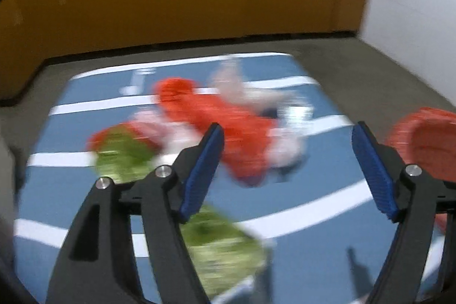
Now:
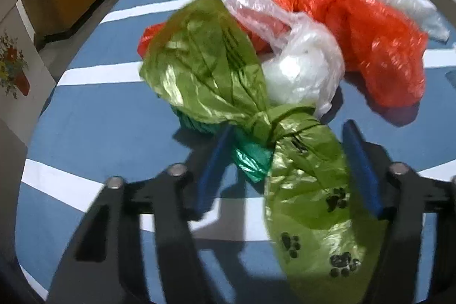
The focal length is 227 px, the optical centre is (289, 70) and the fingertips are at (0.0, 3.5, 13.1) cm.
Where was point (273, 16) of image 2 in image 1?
[162, 124]
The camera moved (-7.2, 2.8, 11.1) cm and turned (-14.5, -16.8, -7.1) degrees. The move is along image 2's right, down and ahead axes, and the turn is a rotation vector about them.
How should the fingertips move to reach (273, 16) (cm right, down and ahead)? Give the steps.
Same point in image 1: (162, 124)
Lens distortion: too large to triangulate
Depth by eye ≈ 16.3 cm
Right of the camera = (x − centre x) × depth ÷ focal length = (273 − 289) × 16.3 ÷ 227 = -1.1 cm
Down from the camera = (y − centre y) × depth ÷ focal length = (16 − 70) × 16.3 ÷ 227 = -3.9 cm
Offset = (right, down, depth) − fingertips = (-1.1, -3.9, 16.3) − (0.0, 3.5, 13.1) = (-1.1, -7.4, 3.2) cm
If I closed now, would that point be between the fingertips? no
